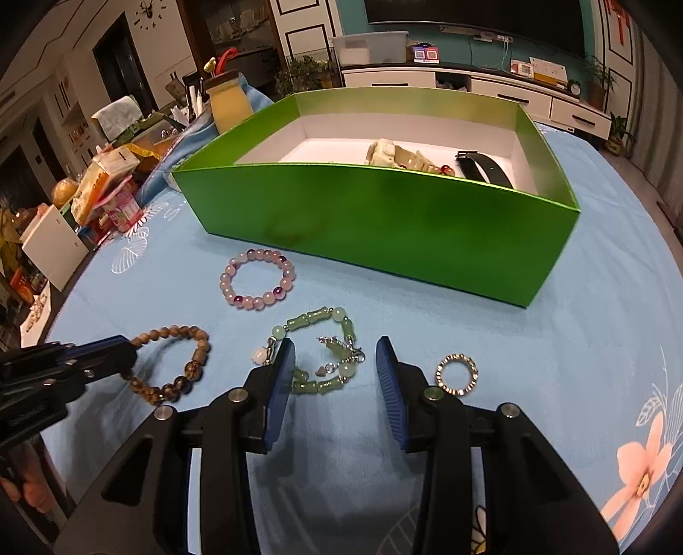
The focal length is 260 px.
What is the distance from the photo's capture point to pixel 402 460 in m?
0.096

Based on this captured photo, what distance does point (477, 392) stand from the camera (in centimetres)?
10.8

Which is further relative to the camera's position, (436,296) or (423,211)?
(436,296)

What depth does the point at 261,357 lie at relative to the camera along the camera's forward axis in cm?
14.0

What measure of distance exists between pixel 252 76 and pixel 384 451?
148.72 inches

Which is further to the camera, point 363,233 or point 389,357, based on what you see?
point 363,233

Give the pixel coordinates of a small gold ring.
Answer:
(456, 375)

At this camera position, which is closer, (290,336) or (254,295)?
(290,336)

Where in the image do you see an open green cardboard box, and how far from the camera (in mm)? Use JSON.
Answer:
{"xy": [384, 222], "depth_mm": 130}

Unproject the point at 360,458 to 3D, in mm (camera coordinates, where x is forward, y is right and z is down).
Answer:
(100, 10, 83)

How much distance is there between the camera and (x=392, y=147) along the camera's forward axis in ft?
0.585

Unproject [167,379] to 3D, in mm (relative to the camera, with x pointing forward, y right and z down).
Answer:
(139, -113, 68)

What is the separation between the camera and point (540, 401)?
0.094m

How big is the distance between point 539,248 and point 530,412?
81 millimetres

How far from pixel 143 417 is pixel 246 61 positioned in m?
3.710

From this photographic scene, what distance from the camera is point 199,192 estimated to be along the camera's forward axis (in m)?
0.182

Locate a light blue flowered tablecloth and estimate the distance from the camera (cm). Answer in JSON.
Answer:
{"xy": [555, 342], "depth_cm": 11.0}

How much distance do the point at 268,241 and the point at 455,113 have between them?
23.4cm

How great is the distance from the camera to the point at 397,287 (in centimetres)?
15.5

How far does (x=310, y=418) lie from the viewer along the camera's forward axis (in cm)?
11.6
